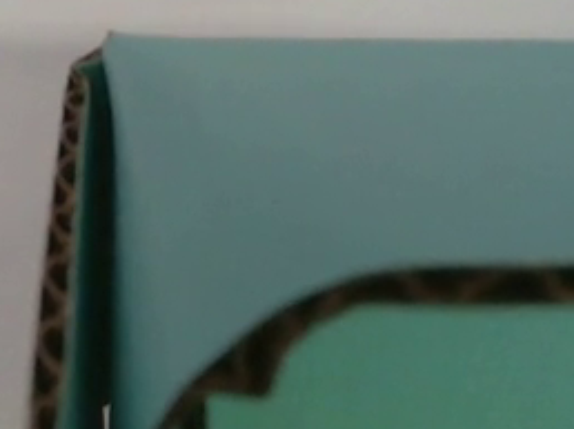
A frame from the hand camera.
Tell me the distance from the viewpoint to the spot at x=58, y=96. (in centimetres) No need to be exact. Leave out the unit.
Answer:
29
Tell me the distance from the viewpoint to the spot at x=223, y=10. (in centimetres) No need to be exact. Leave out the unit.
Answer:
34
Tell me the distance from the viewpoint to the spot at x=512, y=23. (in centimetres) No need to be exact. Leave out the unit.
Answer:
39
